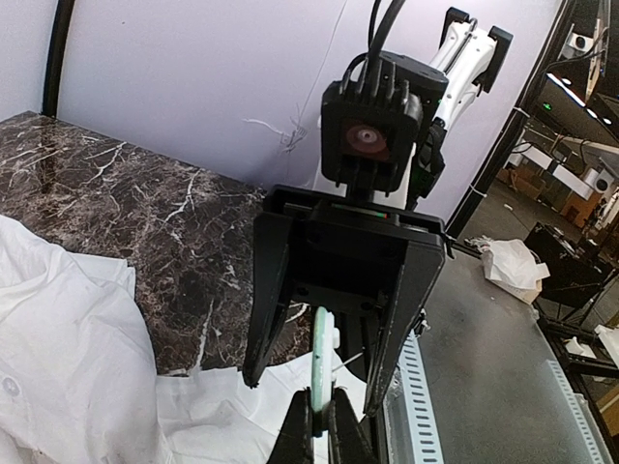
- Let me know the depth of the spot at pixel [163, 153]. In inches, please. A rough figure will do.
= 26
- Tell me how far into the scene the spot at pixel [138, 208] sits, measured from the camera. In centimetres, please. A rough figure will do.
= 44
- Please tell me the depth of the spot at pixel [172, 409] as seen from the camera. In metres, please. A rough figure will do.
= 0.24
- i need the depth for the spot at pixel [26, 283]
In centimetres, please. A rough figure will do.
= 21
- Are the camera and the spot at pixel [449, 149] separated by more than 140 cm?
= no
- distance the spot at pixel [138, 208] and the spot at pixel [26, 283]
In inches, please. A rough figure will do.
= 10
